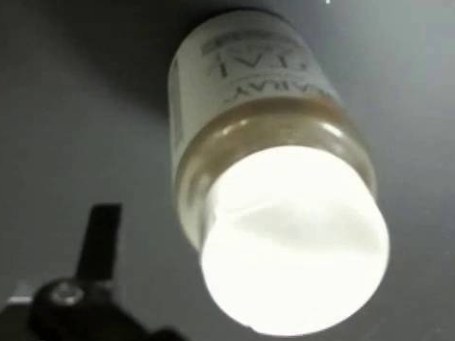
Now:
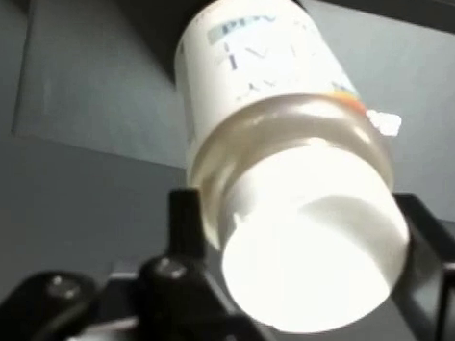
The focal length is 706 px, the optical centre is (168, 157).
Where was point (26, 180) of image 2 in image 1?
[46, 112]
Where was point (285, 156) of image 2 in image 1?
moved
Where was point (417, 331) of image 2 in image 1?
on the gripper
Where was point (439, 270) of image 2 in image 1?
on the gripper
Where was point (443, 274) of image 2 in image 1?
on the gripper
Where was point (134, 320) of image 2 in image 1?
on the gripper
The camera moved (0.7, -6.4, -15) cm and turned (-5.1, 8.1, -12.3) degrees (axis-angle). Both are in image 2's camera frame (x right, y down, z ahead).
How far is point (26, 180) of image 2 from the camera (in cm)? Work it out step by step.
Same point in image 1: (46, 112)
Lens distortion: small
With the camera's turn undone = (46, 112) rotated by (5.1, -8.1, 12.3) degrees = (-41, 9)
Shift in y = 9 − 180 = -171 px
Pixels from centre = 9 − 157 = -148 px
Depth = (focal length × move down − pixels from centre × move ahead) ÷ shift = (706 × (-6.4) − (-148) × (-15)) ÷ (-171) = (-4518.4 − 2220) ÷ (-171) = -6738.4 ÷ (-171) = 39.4 cm
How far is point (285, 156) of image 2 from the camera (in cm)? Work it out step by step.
Same point in image 1: it moved, so can't triangulate
Depth ≈ 15.4 cm
